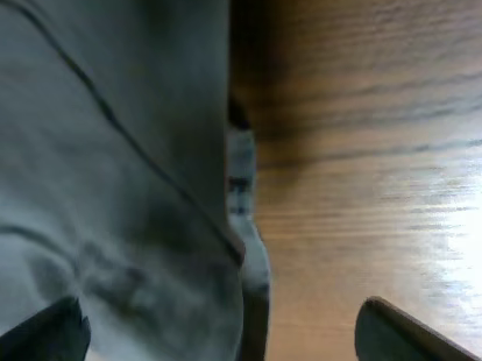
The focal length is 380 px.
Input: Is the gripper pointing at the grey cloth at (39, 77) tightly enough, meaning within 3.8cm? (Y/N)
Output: N.
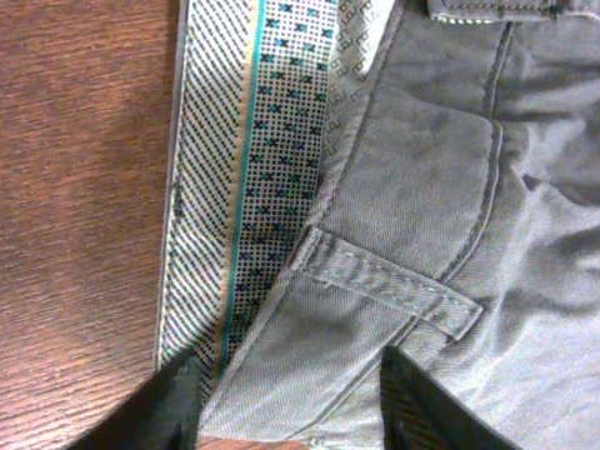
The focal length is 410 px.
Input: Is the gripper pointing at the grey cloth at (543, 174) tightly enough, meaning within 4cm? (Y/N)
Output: N.
